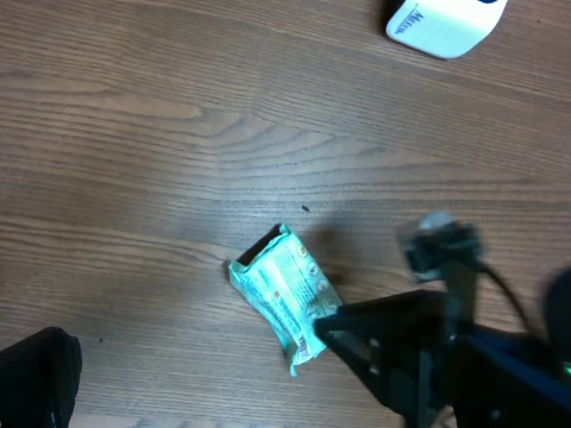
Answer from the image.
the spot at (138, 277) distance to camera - 334 mm
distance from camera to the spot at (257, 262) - 333 mm
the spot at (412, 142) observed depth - 407 mm
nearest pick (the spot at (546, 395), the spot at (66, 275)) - The spot at (546, 395)
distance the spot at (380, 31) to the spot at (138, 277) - 338 mm
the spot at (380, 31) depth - 400 mm
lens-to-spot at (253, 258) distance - 336 mm
